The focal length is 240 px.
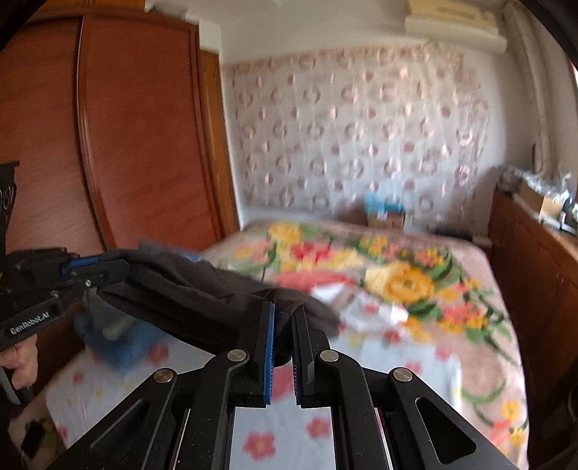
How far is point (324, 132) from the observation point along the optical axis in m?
2.138

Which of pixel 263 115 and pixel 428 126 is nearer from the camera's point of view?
pixel 428 126

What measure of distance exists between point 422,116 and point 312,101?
977 millimetres

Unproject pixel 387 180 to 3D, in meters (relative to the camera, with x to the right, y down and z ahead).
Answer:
(0.875, -0.497, 2.115)

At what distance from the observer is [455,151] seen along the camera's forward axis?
1.766 meters

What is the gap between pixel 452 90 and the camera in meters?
1.553

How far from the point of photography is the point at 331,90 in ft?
6.409

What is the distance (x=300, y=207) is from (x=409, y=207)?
105.5 centimetres

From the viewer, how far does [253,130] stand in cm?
233.9

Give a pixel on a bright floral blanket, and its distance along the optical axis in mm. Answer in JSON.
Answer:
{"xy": [399, 279], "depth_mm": 1042}

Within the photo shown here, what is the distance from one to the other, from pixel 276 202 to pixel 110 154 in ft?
6.206

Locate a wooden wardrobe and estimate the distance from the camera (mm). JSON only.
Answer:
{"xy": [128, 140], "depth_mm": 846}

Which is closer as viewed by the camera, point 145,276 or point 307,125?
point 145,276

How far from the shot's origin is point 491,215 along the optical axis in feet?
5.615

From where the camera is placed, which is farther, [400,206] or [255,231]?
[400,206]

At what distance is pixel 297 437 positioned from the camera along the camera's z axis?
28.6 centimetres

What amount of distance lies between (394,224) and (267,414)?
1.898 meters

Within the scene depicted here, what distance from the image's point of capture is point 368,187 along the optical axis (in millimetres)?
2207

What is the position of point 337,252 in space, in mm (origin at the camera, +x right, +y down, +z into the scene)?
(251, 88, 1309)

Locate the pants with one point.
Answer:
(190, 295)
